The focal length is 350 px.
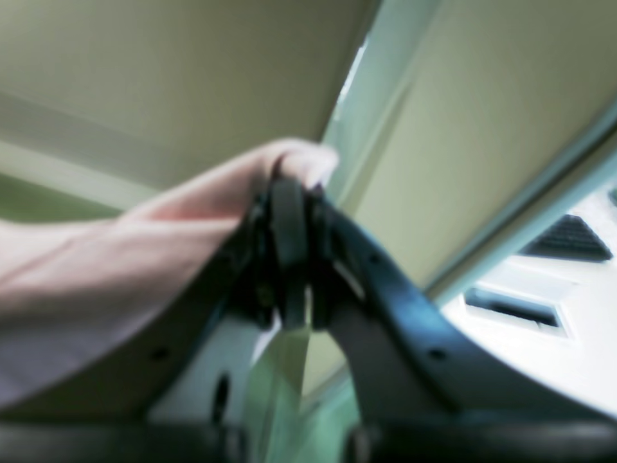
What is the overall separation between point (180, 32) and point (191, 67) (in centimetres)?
4.2

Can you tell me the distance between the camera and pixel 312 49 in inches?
17.37

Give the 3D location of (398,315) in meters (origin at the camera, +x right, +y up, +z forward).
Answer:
(0.017, -0.016, 0.067)

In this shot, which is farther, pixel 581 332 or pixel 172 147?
pixel 581 332

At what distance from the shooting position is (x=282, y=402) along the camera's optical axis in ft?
1.44

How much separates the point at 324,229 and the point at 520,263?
0.82 m

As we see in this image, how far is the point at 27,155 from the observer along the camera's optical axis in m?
0.55

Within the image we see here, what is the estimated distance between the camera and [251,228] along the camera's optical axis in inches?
3.79

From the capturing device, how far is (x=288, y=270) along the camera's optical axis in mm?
97

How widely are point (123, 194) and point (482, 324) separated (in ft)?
2.14

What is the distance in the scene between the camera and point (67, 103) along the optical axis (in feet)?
1.68

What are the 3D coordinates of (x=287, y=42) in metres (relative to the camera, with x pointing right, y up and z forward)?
(-0.026, 0.236, 0.439)

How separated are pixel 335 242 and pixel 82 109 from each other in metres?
0.57

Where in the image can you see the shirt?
(51, 276)

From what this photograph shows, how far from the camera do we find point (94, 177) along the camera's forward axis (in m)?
0.56

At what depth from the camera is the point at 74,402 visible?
0.05m

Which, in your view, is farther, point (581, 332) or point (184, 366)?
point (581, 332)

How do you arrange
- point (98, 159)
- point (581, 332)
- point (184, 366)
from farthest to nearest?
point (581, 332)
point (98, 159)
point (184, 366)
